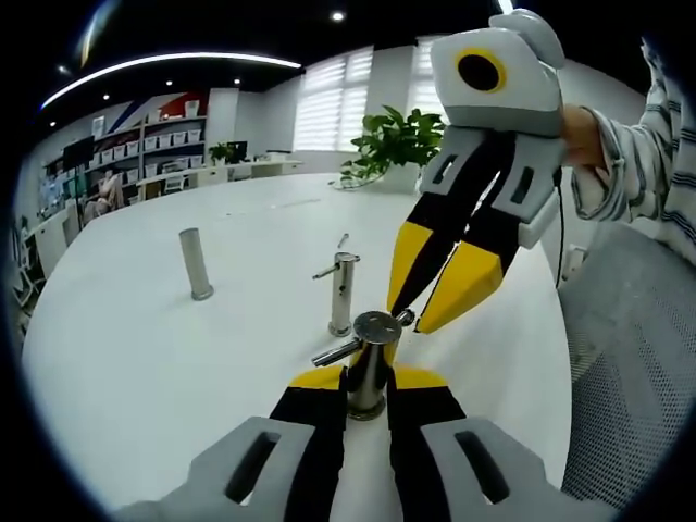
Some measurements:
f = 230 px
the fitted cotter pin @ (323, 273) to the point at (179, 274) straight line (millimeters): 202
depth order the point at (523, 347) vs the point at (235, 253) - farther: point at (235, 253)
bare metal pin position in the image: (197, 264)
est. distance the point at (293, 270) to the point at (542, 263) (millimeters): 462
